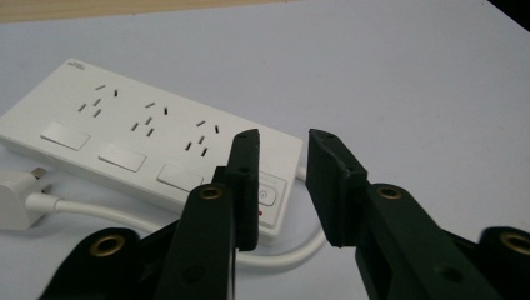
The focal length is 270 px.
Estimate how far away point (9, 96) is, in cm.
23.1
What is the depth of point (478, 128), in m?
0.311
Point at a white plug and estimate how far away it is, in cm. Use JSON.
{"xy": [19, 184], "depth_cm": 16.0}
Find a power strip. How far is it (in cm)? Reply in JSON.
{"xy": [131, 136], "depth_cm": 20.2}
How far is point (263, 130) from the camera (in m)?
0.226
